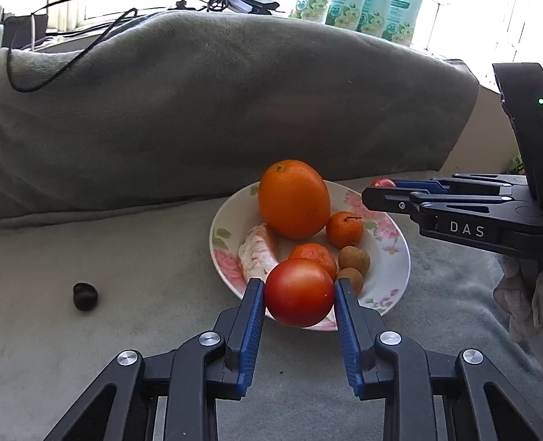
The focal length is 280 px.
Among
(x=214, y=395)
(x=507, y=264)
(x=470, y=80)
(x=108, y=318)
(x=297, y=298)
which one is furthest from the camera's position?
(x=470, y=80)

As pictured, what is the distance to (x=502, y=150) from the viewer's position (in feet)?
1.60

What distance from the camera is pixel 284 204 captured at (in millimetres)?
229

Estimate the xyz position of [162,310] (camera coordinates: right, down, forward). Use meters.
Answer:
(-0.089, 0.072, 0.203)

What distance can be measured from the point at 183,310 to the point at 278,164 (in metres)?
0.15

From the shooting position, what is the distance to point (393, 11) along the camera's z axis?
1.247ft

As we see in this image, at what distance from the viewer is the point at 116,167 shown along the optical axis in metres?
0.23

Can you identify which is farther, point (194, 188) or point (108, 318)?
point (194, 188)

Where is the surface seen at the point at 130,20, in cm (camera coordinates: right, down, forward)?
(-12.7, -16.8, 16.8)

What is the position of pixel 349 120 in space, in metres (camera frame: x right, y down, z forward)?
(0.089, -0.117, 0.299)

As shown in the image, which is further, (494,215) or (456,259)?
(456,259)

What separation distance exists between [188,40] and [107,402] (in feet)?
0.77

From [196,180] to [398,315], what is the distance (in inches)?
9.42

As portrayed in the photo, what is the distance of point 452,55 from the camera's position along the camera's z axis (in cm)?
107.4

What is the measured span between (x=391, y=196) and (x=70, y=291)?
0.918 ft

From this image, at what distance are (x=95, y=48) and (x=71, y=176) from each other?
0.420 feet

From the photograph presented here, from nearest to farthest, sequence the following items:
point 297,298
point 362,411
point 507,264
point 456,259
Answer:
point 297,298
point 507,264
point 362,411
point 456,259

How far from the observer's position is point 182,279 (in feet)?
0.74

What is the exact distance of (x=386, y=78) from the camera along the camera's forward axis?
10.75 inches

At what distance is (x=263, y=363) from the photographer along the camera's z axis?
0.18 metres

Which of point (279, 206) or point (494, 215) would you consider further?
point (279, 206)

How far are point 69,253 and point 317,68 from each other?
310 mm

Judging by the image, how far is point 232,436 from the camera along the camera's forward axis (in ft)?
0.45
